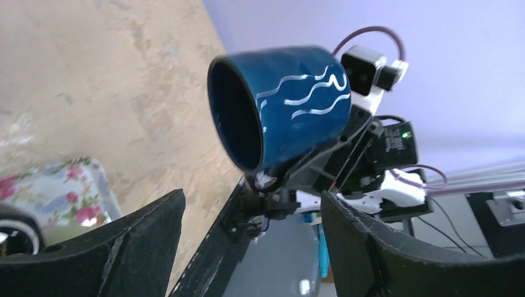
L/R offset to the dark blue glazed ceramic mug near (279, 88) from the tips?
Right by 1.6 centimeters

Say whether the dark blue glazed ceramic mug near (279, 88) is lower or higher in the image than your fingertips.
Higher

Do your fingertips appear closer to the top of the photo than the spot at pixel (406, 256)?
Yes

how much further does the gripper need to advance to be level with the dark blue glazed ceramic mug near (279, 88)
Roughly 6.1 centimeters

